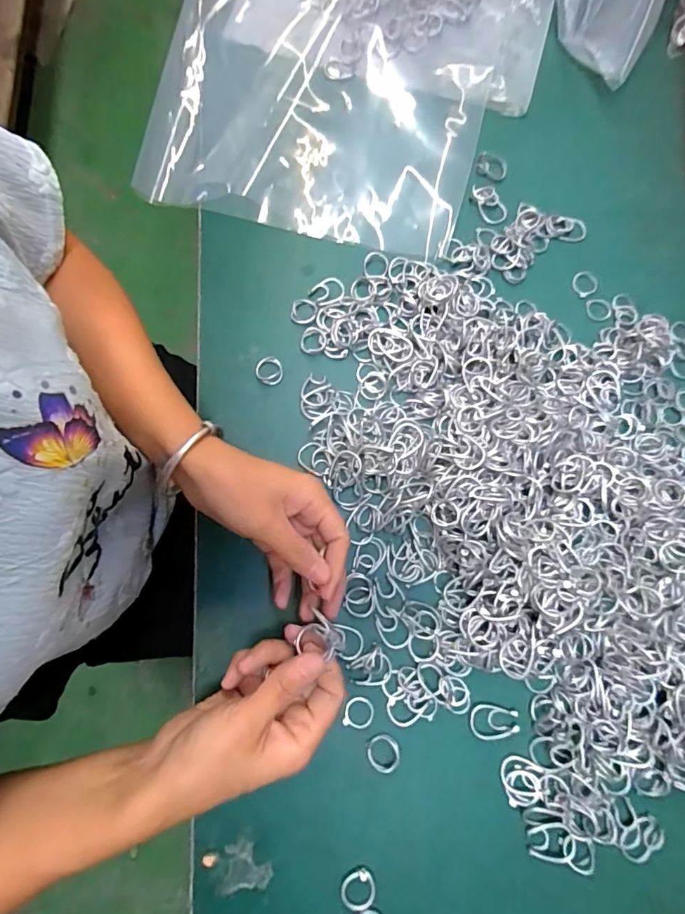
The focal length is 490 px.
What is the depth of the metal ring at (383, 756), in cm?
34.6
